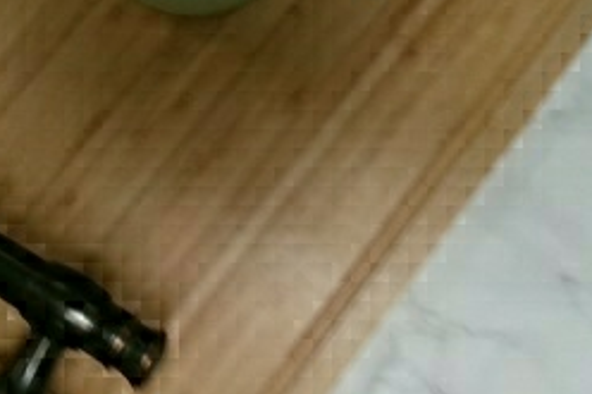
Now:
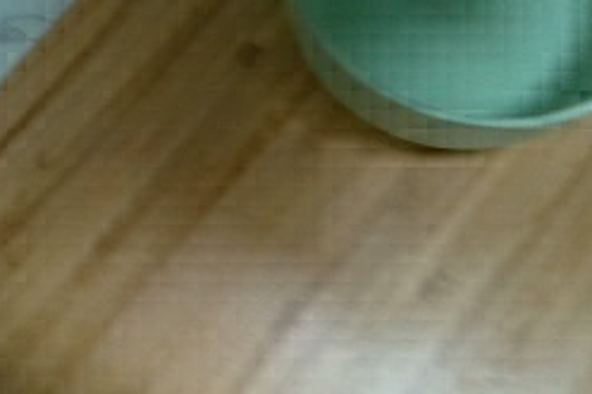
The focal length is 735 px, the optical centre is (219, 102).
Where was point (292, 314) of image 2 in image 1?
[97, 121]
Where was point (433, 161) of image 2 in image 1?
[187, 25]
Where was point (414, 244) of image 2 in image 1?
[172, 77]
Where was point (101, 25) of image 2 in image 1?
out of view
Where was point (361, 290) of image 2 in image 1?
[139, 105]
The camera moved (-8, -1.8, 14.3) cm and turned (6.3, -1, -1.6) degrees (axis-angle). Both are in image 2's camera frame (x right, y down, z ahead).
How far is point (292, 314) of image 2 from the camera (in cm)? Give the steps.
Same point in image 1: (97, 121)
Lens distortion: small
Corrected for the turn = (97, 121) rotated by (-6.3, 1, 1.6) degrees = (108, 199)
Parallax in x = 108 − 292 = -184 px
Pixels from centre = 108 − 219 = -111 px
Depth = (focal length × move right − pixels from centre × move ahead) / parallax = (735 × (-8) − (-111) × 14.3) / (-184) = (-5880 − (-1587.3)) / (-184) = -4292.7 / (-184) = 23.3 cm
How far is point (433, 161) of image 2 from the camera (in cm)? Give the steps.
Same point in image 1: (187, 25)
Lens distortion: small
Corrected for the turn = (187, 25) rotated by (-6.3, 1, 1.6) degrees = (201, 105)
Parallax in x = 201 − 433 = -232 px
Pixels from centre = 201 − 219 = -18 px
Depth = (focal length × move right − pixels from centre × move ahead) / parallax = (735 × (-8) − (-18) × 14.3) / (-232) = (-5880 − (-257.4)) / (-232) = -5622.6 / (-232) = 24.2 cm
